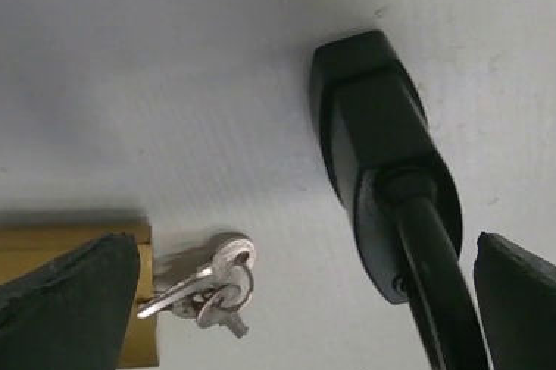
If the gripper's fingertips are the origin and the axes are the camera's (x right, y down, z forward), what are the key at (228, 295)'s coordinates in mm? (-26, 26, 57)
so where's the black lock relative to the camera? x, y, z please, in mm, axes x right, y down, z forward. (17, 0, 118)
